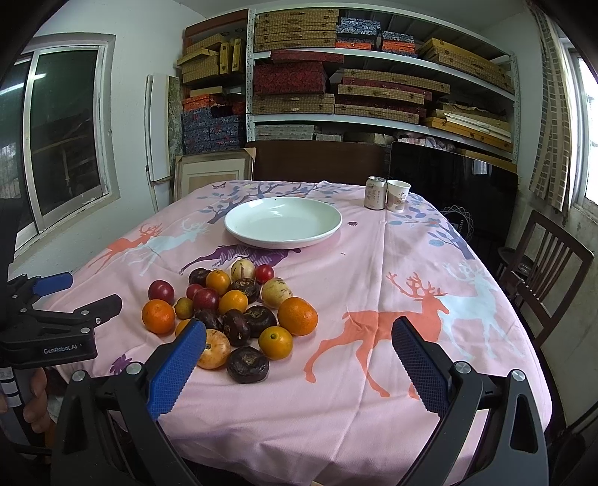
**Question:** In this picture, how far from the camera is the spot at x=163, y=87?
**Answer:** approximately 110.3 cm

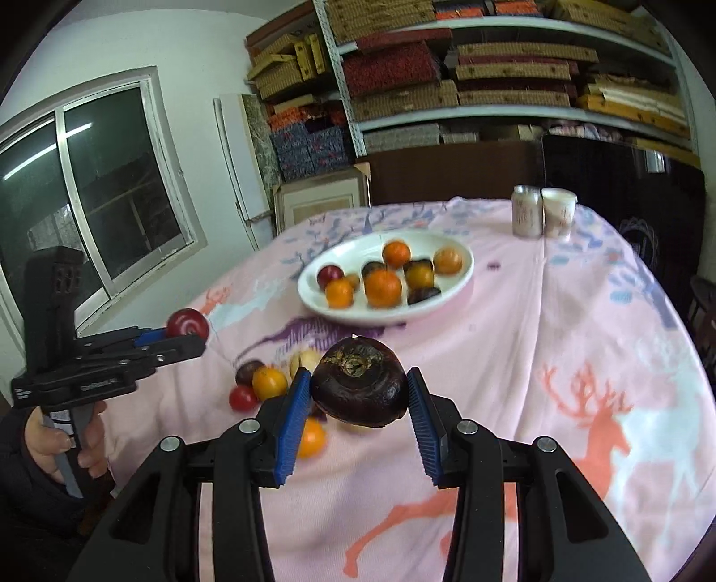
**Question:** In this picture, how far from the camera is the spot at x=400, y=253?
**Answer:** approximately 41.2 cm

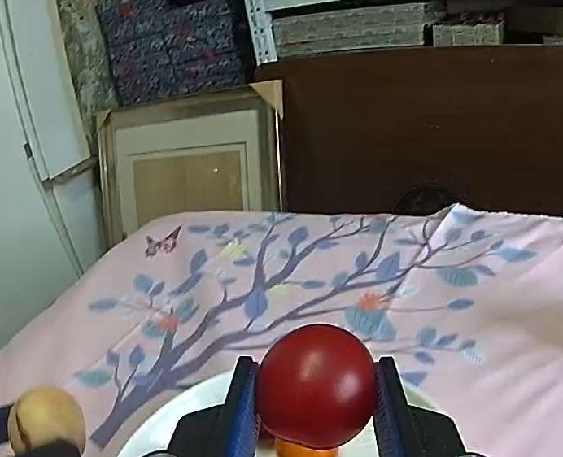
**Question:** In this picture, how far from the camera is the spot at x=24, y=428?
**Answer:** approximately 18.0 cm

